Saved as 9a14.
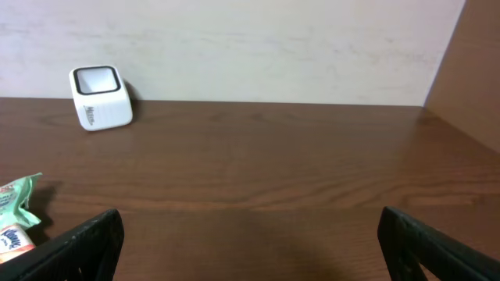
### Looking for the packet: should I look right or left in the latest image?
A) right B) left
B) left

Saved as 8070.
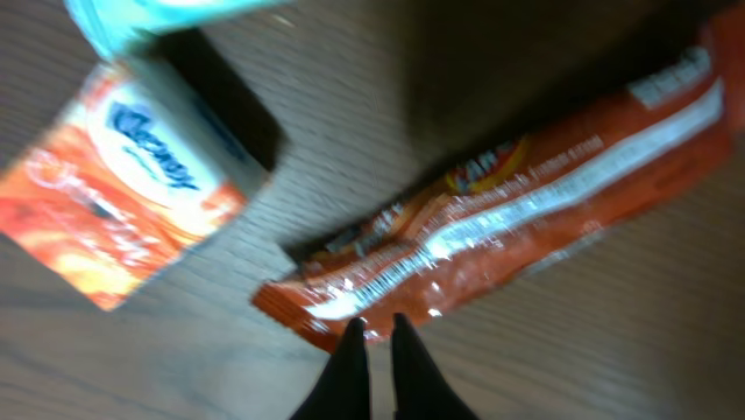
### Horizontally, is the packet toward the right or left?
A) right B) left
A) right

